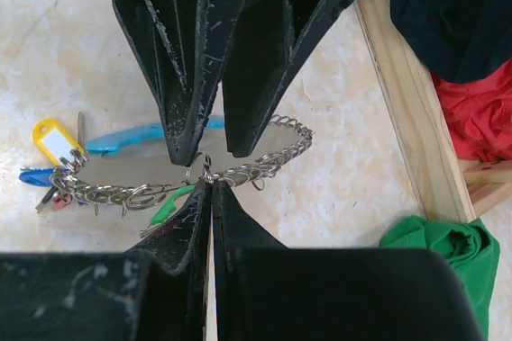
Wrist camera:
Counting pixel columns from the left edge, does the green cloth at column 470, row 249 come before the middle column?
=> No.
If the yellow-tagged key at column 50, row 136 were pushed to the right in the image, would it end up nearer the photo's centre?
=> Yes.
